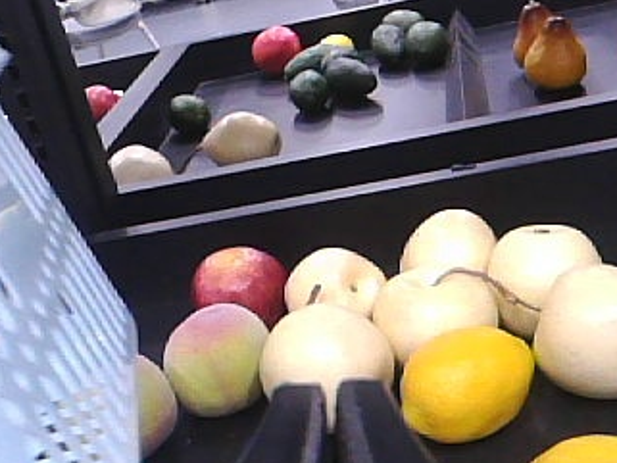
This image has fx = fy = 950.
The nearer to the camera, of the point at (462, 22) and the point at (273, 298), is the point at (273, 298).
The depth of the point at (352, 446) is 100 millimeters.
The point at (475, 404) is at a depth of 554 millimeters.
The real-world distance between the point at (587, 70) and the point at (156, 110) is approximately 586 millimeters.
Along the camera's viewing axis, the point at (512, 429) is 578 millimeters out.
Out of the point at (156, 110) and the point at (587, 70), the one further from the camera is the point at (156, 110).
